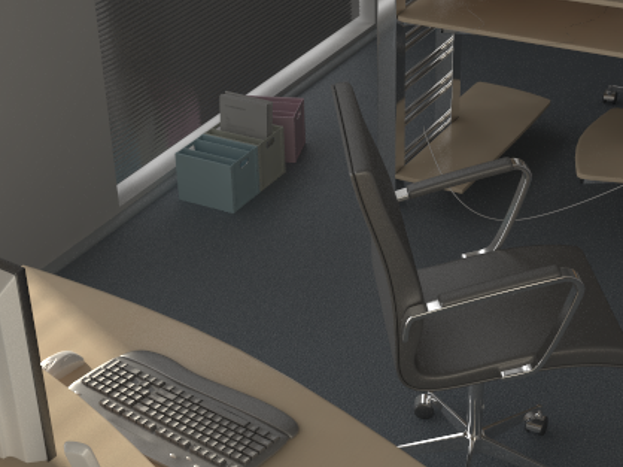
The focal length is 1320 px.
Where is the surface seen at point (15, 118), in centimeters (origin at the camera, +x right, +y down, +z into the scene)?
(-95, -37, 421)

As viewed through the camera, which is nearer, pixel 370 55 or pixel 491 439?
pixel 491 439

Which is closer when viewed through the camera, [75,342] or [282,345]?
[75,342]

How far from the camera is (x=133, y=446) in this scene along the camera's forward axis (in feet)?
7.54

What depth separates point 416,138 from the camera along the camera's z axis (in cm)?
535

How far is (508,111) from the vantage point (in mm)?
5204

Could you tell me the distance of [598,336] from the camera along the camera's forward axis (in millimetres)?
3150

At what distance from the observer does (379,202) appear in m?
2.87

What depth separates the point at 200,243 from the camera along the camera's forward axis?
15.3 ft

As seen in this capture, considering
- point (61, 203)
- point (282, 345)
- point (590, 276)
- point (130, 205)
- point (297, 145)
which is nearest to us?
point (590, 276)

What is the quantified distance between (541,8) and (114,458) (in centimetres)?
274

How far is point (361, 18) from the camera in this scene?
249 inches

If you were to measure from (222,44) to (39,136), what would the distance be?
1.20m

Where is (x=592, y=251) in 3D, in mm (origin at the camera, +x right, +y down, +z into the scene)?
(947, 62, 4543)

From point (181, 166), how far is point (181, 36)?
53 centimetres

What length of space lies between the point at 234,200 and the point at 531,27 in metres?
1.23

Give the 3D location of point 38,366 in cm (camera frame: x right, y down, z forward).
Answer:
(-44, 21, 211)

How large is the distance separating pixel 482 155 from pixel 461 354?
1820mm

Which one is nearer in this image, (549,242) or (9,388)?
(9,388)

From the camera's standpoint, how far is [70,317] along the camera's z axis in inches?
116

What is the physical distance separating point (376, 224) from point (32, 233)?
6.09 feet

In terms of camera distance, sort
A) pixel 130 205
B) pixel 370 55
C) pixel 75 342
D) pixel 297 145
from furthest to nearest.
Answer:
pixel 370 55
pixel 297 145
pixel 130 205
pixel 75 342

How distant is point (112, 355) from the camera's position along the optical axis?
281 cm
